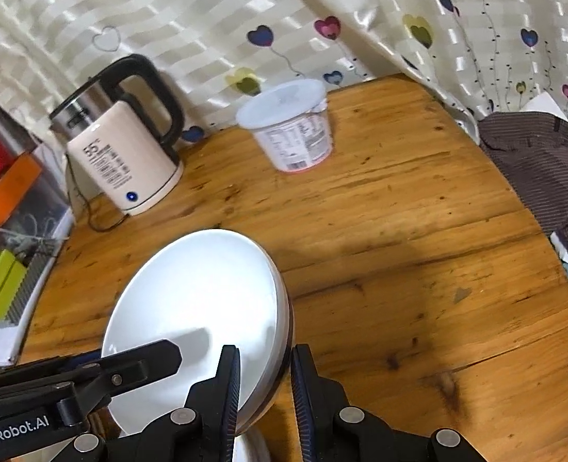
Of the spot at pixel column 61, row 275 and the spot at pixel column 161, row 237, the one farther from the camera is the spot at pixel column 61, row 275.
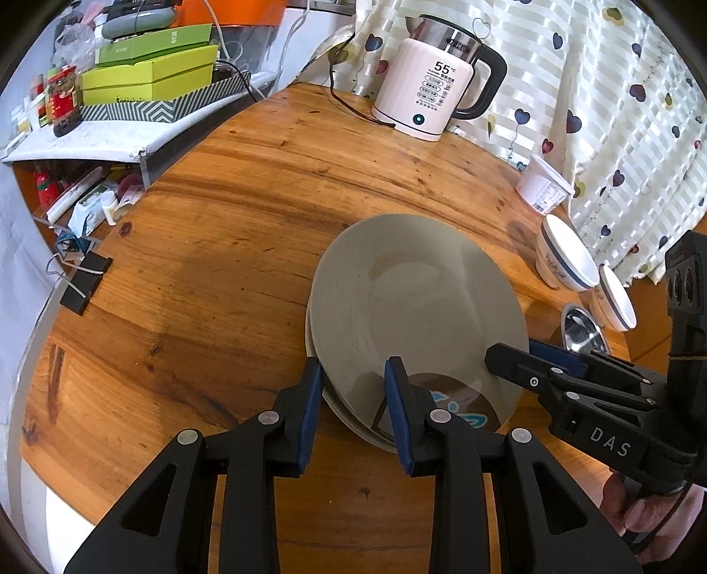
Of the spot at pixel column 322, row 493 and the spot at pixel column 157, row 209, the one farther from the camera is the spot at pixel column 157, row 209.
